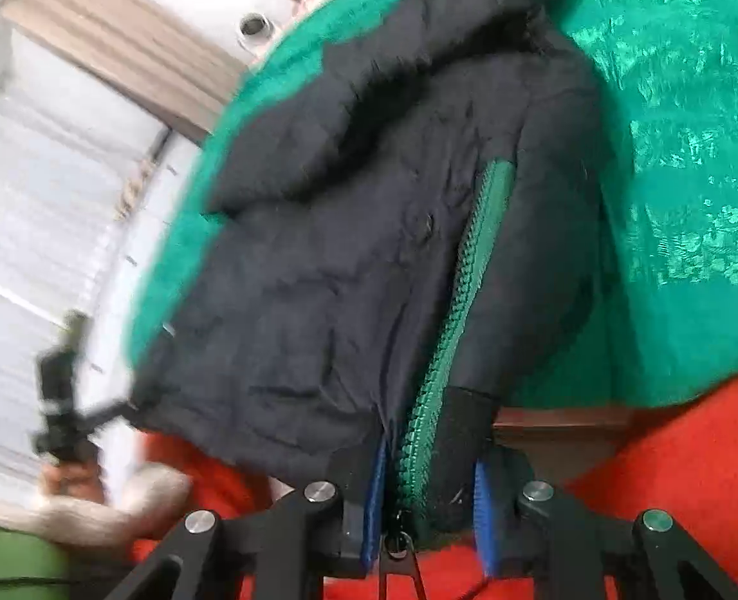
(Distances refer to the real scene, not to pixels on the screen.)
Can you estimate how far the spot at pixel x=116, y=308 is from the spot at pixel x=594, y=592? The distance from the spot at pixel x=594, y=592 to the spot at pixel x=116, y=308 is 244.1 cm.
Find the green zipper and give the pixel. x=466, y=283
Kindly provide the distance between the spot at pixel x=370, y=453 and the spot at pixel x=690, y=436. The spot at pixel x=370, y=453 and the spot at pixel x=690, y=436 sit about 13.6 cm from each other.
